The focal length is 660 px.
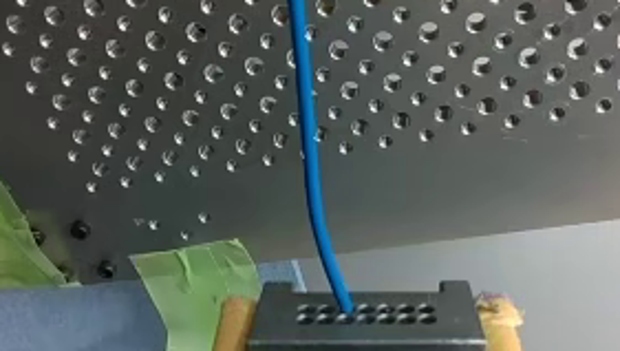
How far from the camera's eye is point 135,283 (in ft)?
1.410

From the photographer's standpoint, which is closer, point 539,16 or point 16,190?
point 539,16

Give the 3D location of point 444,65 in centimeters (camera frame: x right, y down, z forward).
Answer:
(5.9, -4.8, 29.3)

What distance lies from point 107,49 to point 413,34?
0.454 ft

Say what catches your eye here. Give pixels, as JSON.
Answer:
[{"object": "black connector", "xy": [354, 327]}]

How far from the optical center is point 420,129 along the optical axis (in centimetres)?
31.2

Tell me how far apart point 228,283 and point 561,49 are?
0.222 m

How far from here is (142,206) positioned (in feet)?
1.198

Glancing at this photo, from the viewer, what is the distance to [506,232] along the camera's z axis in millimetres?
340

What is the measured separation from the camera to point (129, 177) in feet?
1.165

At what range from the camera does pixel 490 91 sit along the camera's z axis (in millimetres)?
296

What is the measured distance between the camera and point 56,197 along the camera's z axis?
370 millimetres

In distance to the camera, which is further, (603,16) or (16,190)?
(16,190)

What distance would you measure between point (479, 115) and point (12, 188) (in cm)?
24.9

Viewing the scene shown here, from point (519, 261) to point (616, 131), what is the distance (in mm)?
94

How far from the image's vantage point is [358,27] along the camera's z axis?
29.2 centimetres

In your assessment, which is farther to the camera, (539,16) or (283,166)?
(283,166)

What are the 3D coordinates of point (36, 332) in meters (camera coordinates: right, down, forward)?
(-0.186, 0.107, 0.463)
